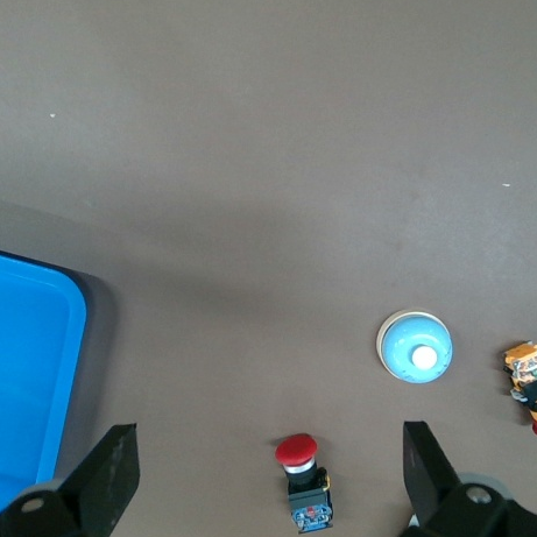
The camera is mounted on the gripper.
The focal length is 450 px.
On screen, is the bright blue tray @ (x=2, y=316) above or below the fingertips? In the picture, the bright blue tray @ (x=2, y=316) is above the fingertips.
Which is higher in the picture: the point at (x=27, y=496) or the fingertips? In the picture, the fingertips appear higher than the point at (x=27, y=496).
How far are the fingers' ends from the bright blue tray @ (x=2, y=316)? Close to 0.36 metres.
